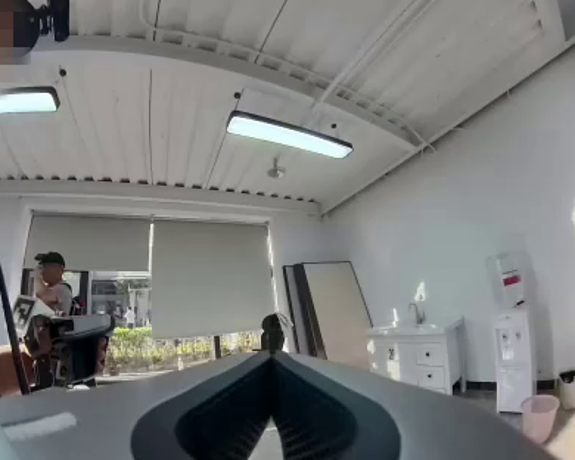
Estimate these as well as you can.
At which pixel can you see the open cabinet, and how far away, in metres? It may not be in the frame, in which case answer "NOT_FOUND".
NOT_FOUND
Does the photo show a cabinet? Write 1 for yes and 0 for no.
1
